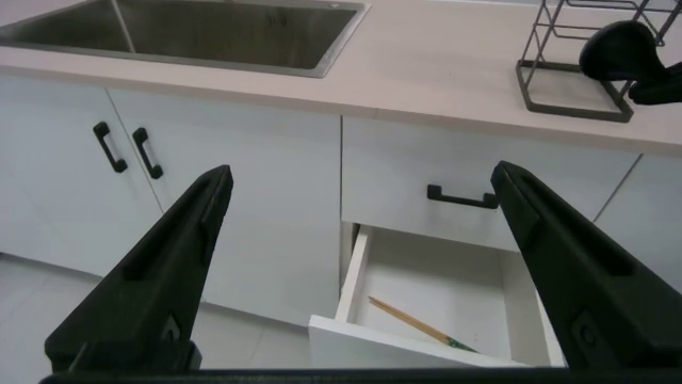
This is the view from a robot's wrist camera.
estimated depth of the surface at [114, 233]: 823 mm.
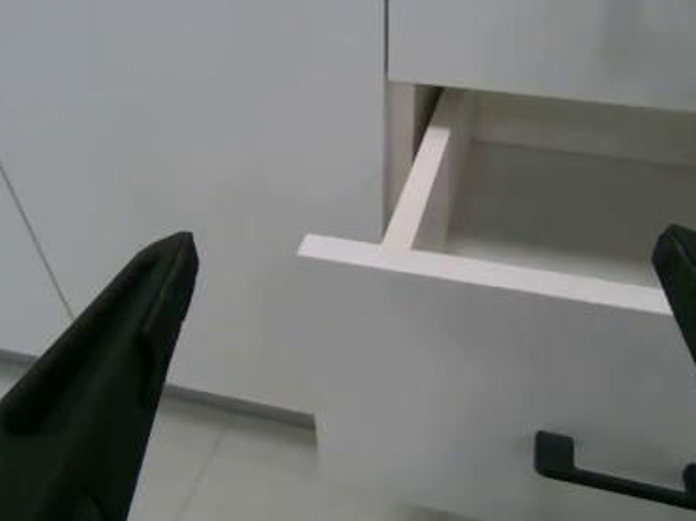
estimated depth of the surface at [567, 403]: 309 mm.
